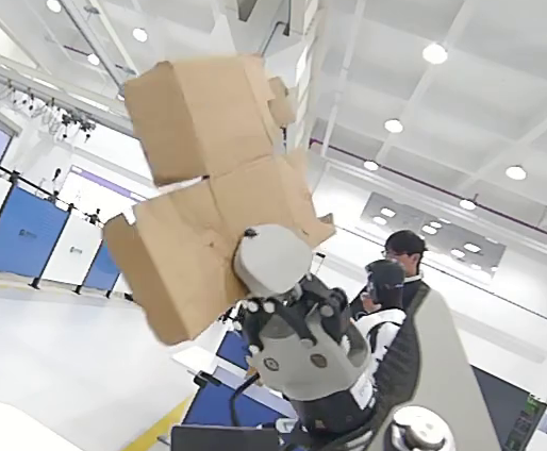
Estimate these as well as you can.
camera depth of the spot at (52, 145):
5.64 m
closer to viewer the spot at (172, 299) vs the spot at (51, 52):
the spot at (172, 299)
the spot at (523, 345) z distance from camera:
7.01 m
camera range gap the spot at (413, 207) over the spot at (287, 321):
7.23 m
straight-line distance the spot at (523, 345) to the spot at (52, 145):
6.23 m
